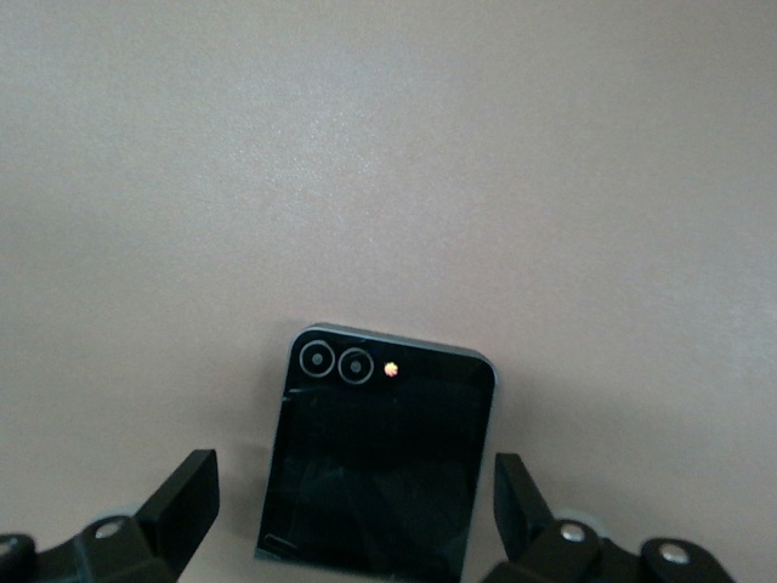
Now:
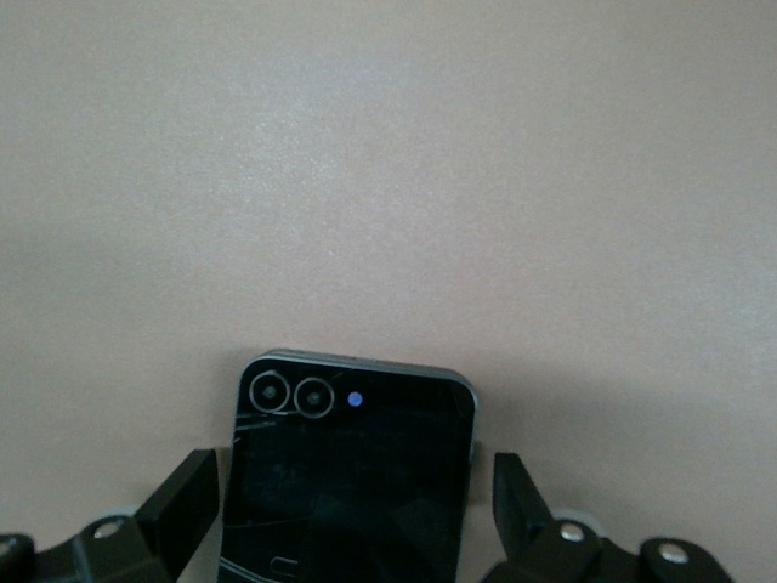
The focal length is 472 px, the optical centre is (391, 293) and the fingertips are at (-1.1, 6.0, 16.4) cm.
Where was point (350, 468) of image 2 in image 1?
[381, 431]
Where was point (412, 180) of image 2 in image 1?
[446, 179]
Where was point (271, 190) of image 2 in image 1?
[321, 180]
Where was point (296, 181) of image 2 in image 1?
[344, 174]
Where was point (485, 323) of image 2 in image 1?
[503, 310]
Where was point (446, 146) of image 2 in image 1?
[478, 151]
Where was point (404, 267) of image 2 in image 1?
[436, 257]
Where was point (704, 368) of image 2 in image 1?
[694, 360]
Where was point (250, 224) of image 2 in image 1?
[301, 210]
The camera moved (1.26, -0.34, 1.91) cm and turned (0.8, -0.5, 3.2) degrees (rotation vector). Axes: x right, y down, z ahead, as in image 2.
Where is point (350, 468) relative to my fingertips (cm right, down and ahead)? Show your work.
Match in image 1: (381, 431)
Lens distortion: small
With the camera's turn undone = (381, 431) rotated by (-0.8, 0.5, -3.2) degrees = (393, 438)
Parallax in x = 393 - 350 = 43 px
Pixels from centre = 393 - 391 = 2 px
Depth = (focal length * move right - pixels from centre * move ahead) / parallax = (472 * 1.26 - 2 * 1.91) / 43 = (594.72 - 3.82) / 43 = 590.9 / 43 = 13.7 cm
Right of the camera = (x - centre x) * depth / focal length = (350 - 391) * 13.7 / 472 = -1.2 cm
Down from the camera = (y - centre y) * depth / focal length = (468 - 293) * 13.7 / 472 = 5.1 cm
From the fingertips = (right, down, depth) - fingertips = (-1.2, 5.1, 13.7) - (-1.1, 6.0, 16.4) = (-0.1, -0.9, -2.7) cm
Between the fingers? maybe
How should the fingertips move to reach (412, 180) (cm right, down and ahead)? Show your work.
Match in image 1: (446, 179)
Lens distortion: small
With the camera's turn undone = (446, 179) rotated by (-0.8, 0.5, -3.2) degrees = (444, 183)
Parallax in x = 444 - 412 = 32 px
Pixels from centre = 444 - 391 = 53 px
Depth = (focal length * move right - pixels from centre * move ahead) / parallax = (472 * 1.26 - 53 * 1.91) / 32 = (594.72 - 101.23) / 32 = 493.49 / 32 = 15.4 cm
Right of the camera = (x - centre x) * depth / focal length = (412 - 391) * 15.4 / 472 = 0.7 cm
Down from the camera = (y - centre y) * depth / focal length = (180 - 293) * 15.4 / 472 = -3.7 cm
From the fingertips = (right, down, depth) - fingertips = (0.7, -3.7, 15.4) - (-1.1, 6.0, 16.4) = (1.8, -9.7, -1.0) cm
Between the fingers? no
